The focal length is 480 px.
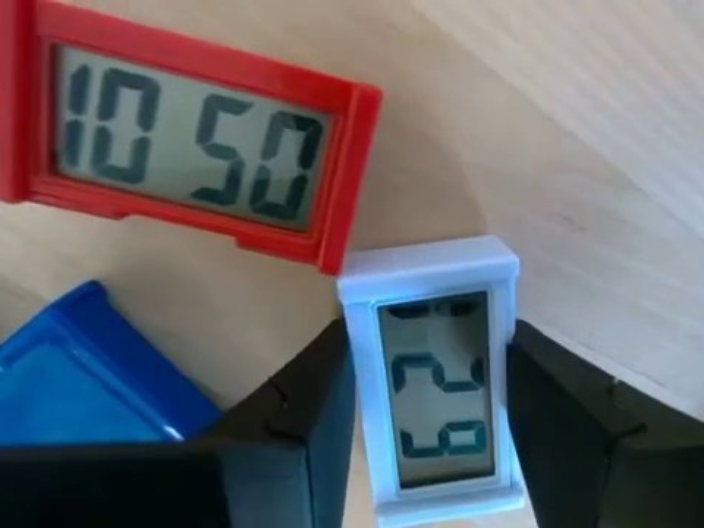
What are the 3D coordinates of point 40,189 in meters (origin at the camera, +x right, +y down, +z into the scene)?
(-0.056, -0.013, 0.090)

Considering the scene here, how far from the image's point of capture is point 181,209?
3.58 inches

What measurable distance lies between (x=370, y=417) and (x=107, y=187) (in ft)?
0.221

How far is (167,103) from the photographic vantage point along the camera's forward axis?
0.084 meters

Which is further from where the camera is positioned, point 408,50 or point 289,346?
point 289,346

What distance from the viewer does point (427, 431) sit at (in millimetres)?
102

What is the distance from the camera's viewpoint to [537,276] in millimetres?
107

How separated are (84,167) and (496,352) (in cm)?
8.5

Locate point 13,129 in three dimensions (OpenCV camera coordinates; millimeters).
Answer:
(-57, -23, 84)

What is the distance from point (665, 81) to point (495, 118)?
36 mm

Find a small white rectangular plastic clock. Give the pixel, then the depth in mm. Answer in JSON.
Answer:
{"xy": [436, 385], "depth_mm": 99}

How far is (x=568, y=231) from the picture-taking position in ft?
0.338

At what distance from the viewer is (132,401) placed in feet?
0.340

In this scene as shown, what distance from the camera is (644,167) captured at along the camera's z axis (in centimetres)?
9.8

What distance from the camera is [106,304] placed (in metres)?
0.109

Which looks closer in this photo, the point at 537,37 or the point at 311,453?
the point at 311,453

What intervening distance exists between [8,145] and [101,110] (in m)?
0.016

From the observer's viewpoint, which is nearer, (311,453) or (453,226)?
(311,453)
